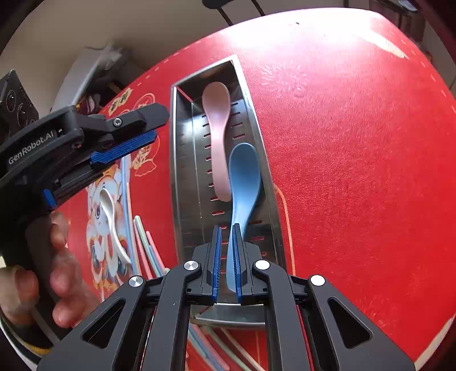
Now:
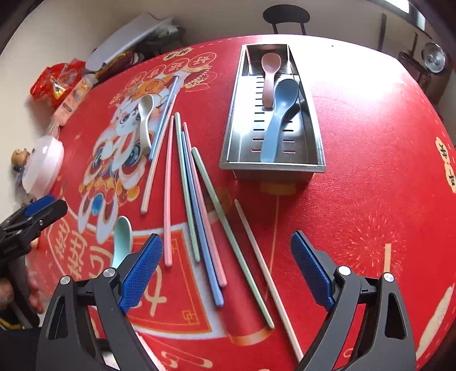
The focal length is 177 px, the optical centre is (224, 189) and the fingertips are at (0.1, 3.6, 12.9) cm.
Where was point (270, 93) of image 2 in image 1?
[223, 180]
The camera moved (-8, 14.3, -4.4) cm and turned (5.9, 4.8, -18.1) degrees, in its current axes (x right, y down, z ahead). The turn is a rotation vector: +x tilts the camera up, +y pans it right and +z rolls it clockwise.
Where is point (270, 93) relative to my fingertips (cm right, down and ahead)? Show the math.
In image 1: (223, 180)
Lens distortion: too large to triangulate
Depth by eye ≈ 21.9 cm
Right of the camera ≈ 6.5 cm
Down from the camera ≈ -13.8 cm
From the fingertips = (right, down, depth) − fingertips = (6.5, -13.8, 21.9) − (0.1, 3.6, 12.9) = (6.4, -17.4, 9.0) cm
Would closing now pinch that exact spot? no
